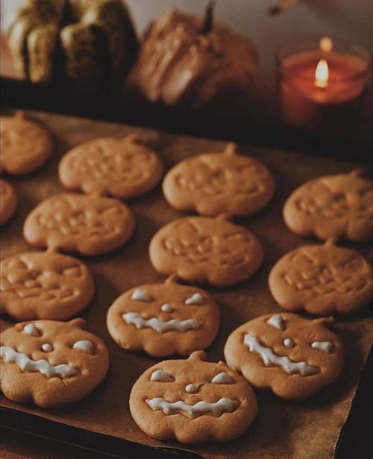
distance from the point at (292, 283) to the cookie with white icing face located at (192, 401) is roughly 12.1 centimetres
The camera sees the candle flame located at (321, 74) at a depth of 96.7 centimetres.
The white icing jagged mouth located at (194, 407) lies at roughly 75.3 centimetres from the camera.
